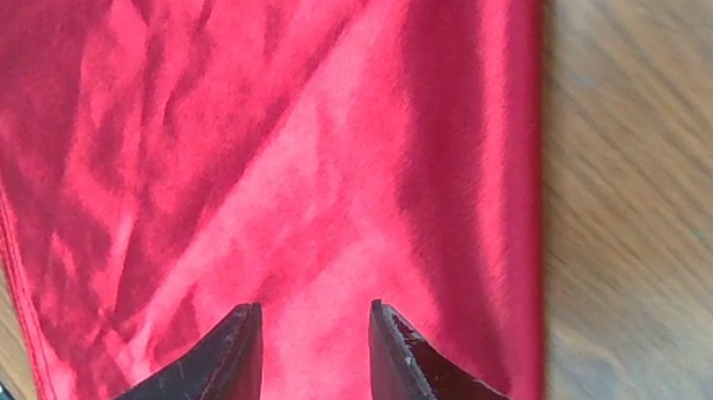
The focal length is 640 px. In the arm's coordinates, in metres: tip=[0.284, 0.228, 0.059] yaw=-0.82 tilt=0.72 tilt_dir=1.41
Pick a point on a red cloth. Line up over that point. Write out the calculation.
Red cloth: at (246, 73)
Where the gripper would land: (392, 253)
Error right in the image ≈ -0.049 m
Error up in the image ≈ 0.050 m
Image right, in the arm's axes = (cos(yaw), sin(yaw)) = (cos(-0.82), sin(-0.82)) = (0.682, -0.731)
Image up, in the arm's axes = (-sin(yaw), cos(yaw)) = (0.731, 0.682)
Move = error right × image right + error up × image up = -0.049 × (0.682, -0.731) + 0.050 × (0.731, 0.682) = (0.003, 0.070) m
Target = tip + move = (0.284, 0.228) + (0.003, 0.070) = (0.287, 0.298) m
Distance to move = √(0.003² + 0.070²) = 0.070 m
Lined up before moving (within 0.02 m)? 0.070 ≥ 0.02, so no
